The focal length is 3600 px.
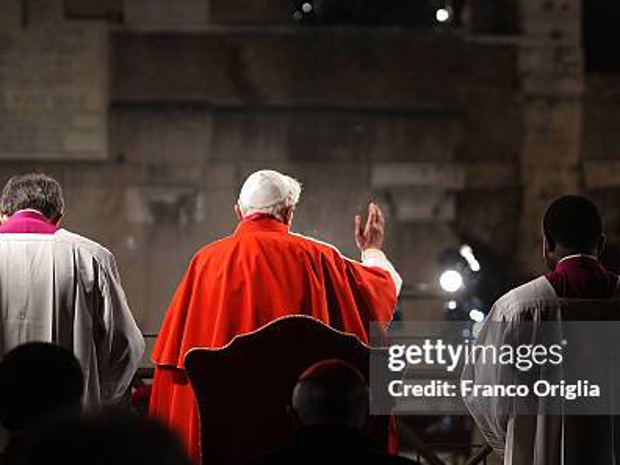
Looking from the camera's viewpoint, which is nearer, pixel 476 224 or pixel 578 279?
pixel 578 279

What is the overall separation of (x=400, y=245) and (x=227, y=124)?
6.73 ft

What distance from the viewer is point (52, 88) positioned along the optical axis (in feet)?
112

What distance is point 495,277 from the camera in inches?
1394

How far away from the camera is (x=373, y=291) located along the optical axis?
13.9m

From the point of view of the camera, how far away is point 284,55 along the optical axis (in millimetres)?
34920

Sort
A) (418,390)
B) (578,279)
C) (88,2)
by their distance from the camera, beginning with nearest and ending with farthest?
(578,279), (418,390), (88,2)

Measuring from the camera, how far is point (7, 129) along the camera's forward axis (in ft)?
113

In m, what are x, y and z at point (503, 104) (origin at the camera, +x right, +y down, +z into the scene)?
(1.91, -1.27, 35.56)

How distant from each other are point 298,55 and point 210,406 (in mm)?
22093

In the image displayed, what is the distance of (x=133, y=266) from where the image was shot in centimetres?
3483

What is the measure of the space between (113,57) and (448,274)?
6.99 metres

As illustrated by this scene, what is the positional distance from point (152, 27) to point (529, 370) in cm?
2268

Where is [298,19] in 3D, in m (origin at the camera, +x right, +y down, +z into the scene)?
(-0.11, -2.08, 35.14)

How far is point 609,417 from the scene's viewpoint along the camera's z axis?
12433mm

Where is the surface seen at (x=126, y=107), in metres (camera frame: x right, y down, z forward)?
(-1.78, -1.21, 34.87)

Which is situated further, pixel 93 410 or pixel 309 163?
pixel 309 163

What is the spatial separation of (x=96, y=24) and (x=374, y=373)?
849 inches

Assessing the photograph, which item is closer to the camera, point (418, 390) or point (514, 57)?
point (418, 390)

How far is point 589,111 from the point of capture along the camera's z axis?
1409 inches

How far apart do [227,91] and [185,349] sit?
21685 mm

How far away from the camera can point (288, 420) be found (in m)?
13.0

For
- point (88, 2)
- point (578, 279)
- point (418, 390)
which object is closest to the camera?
point (578, 279)
